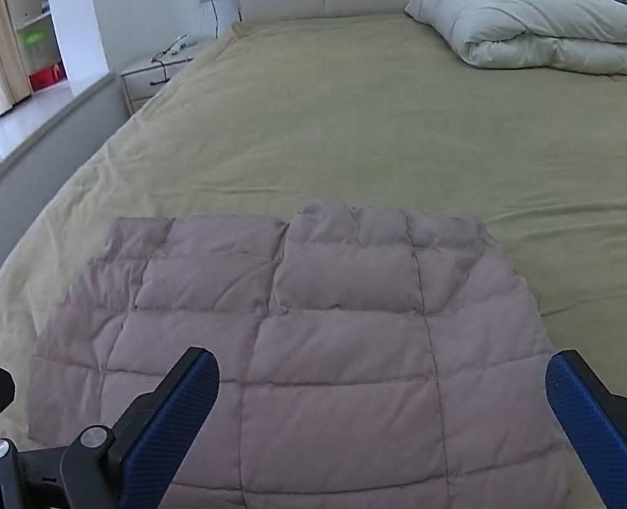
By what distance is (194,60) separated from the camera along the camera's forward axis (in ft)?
4.40

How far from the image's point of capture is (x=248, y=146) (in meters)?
0.69

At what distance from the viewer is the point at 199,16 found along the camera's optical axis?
6.006 feet

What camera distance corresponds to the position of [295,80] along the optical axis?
95.3cm

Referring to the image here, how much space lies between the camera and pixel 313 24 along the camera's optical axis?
1549mm

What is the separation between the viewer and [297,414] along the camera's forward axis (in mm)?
241

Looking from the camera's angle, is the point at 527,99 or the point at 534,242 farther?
the point at 527,99

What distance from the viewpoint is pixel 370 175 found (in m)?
0.57

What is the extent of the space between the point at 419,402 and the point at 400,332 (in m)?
0.06

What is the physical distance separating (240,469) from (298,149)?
1.763 ft

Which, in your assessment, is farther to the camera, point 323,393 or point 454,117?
point 454,117

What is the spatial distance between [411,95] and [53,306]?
2.566 feet

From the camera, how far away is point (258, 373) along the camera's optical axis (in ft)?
0.87

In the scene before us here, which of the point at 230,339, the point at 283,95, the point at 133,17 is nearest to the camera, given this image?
the point at 230,339

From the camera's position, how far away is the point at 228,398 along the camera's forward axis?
255 mm

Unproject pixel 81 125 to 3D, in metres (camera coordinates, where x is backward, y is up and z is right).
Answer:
(-1.566, 0.575, -1.109)

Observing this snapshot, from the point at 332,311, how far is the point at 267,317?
0.164 ft

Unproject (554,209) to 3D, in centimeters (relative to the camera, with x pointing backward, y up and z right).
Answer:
(-45.3, 5.9, 31.4)

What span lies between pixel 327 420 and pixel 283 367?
4.9 cm

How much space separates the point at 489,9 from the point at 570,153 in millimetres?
574

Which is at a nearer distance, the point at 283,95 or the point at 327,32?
the point at 283,95

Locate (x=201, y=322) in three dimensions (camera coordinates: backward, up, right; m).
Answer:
(-0.311, -0.054, -0.092)

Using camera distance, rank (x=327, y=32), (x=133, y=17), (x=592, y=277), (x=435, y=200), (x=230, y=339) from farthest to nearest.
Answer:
(x=133, y=17), (x=327, y=32), (x=435, y=200), (x=592, y=277), (x=230, y=339)
